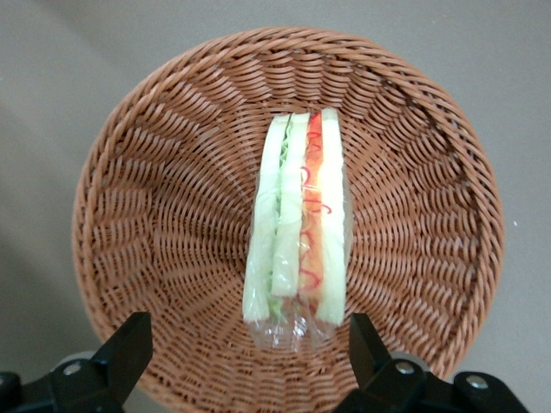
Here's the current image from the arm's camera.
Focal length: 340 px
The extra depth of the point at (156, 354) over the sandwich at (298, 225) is 8 cm.
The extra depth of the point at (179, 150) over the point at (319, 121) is 3 cm.
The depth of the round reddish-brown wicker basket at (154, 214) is 27 cm.
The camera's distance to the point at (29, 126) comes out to 27 cm.
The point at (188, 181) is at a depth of 27 cm.
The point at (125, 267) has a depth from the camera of 26 cm.
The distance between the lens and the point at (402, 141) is 25 cm.
